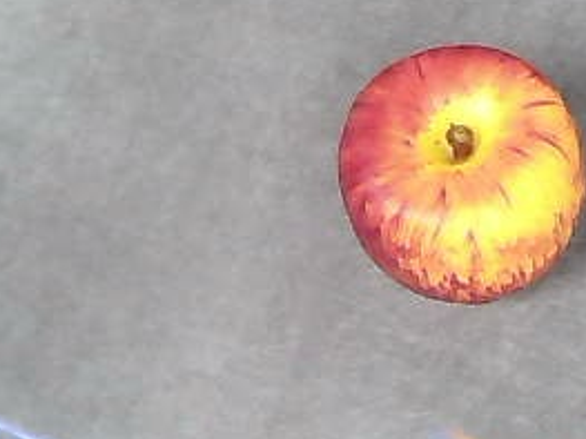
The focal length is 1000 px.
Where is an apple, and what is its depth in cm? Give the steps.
Position in the image: (460, 150)
Endpoints: (462, 45), (462, 301)
Size in pixels = 301 - 45 = 256 px
Actual size ~ 7.3 cm
Depth = focal length * actual size / size in pixels = 1000 * 7.3 / 256 = 28.5 cm
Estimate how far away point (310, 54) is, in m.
0.38
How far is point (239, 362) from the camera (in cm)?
35.2
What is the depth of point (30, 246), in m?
0.40
